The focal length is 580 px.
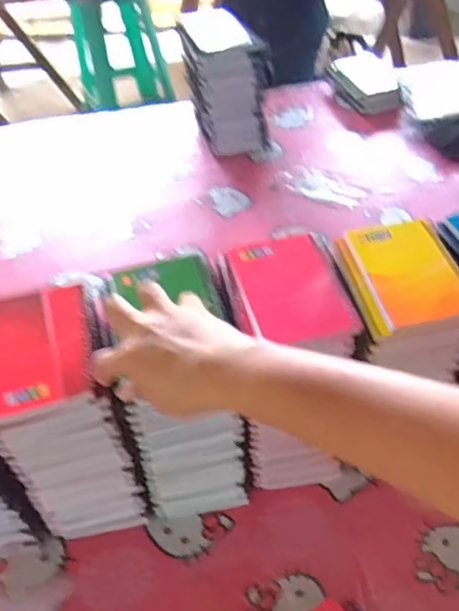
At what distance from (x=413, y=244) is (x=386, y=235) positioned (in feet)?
0.088

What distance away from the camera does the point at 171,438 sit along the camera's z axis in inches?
21.76

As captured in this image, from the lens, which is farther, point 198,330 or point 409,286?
point 409,286

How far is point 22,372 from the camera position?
46.8 cm

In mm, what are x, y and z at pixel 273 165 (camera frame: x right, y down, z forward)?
(81, -231, 1049)

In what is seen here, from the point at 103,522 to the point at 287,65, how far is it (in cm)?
165.5

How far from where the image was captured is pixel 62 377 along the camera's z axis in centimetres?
46.6

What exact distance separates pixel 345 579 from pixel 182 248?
54.1 centimetres

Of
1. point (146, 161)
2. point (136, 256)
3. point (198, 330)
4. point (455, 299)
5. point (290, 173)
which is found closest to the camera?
point (198, 330)

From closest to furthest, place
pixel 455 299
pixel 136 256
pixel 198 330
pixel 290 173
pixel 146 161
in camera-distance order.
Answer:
pixel 198 330
pixel 455 299
pixel 136 256
pixel 290 173
pixel 146 161

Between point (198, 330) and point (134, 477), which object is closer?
point (198, 330)

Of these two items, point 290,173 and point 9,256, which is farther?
point 290,173

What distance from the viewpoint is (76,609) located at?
514mm

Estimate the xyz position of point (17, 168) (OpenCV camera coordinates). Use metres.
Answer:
(-0.354, -0.222, 1.113)

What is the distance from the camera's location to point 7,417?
444 millimetres

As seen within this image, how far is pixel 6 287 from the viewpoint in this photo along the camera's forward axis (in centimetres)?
85.8

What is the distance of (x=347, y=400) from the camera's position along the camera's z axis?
1.063ft

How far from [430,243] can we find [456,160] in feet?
1.849

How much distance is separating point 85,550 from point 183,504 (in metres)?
0.102

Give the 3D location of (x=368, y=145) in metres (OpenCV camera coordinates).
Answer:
(0.252, -0.278, 1.080)

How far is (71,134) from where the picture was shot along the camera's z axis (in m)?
1.193

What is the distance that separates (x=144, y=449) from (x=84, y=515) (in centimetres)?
11.1

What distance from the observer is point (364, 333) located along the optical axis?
0.468 meters
